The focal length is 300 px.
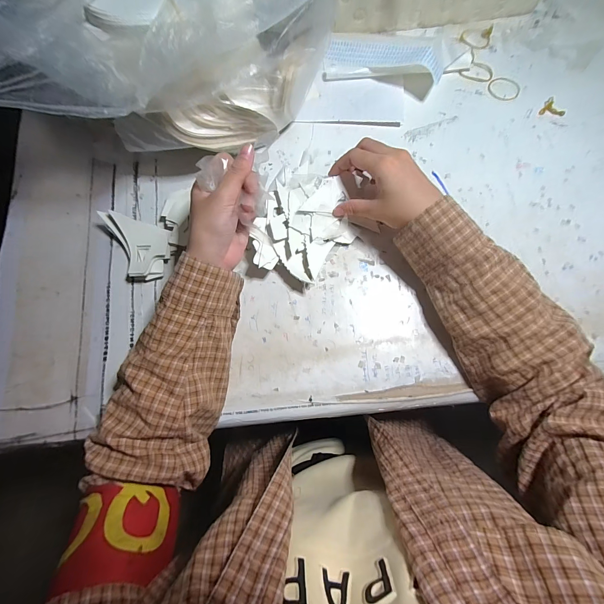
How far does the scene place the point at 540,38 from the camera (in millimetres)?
438

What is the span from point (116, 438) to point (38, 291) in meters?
0.235

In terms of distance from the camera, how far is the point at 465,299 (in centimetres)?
29.0

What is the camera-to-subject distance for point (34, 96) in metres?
0.244

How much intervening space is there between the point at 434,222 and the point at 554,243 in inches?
7.72

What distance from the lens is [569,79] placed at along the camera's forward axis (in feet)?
1.365

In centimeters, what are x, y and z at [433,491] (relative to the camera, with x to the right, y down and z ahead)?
(9.8, 14.2, 22.7)

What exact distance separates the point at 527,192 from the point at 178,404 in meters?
0.473

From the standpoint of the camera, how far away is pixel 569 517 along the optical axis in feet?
0.670

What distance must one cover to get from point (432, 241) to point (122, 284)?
35.5cm

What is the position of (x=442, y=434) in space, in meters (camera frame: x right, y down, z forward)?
(0.287, 0.269, 0.615)

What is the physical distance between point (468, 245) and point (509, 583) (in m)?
0.238

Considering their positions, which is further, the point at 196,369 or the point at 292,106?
the point at 292,106

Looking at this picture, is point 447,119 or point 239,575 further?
point 447,119

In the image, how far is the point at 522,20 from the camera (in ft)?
1.445

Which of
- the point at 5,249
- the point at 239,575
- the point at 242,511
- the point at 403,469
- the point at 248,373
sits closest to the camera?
the point at 239,575

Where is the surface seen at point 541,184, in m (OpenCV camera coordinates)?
(0.308, -0.151, 0.381)

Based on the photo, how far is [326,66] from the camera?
0.424 metres

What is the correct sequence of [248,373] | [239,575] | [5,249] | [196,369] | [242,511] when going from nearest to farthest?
[239,575]
[242,511]
[196,369]
[248,373]
[5,249]

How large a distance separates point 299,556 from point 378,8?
62.1 cm

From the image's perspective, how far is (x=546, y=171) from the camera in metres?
0.384

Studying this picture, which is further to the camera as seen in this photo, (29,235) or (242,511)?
(29,235)

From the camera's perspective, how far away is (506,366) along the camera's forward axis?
0.912ft
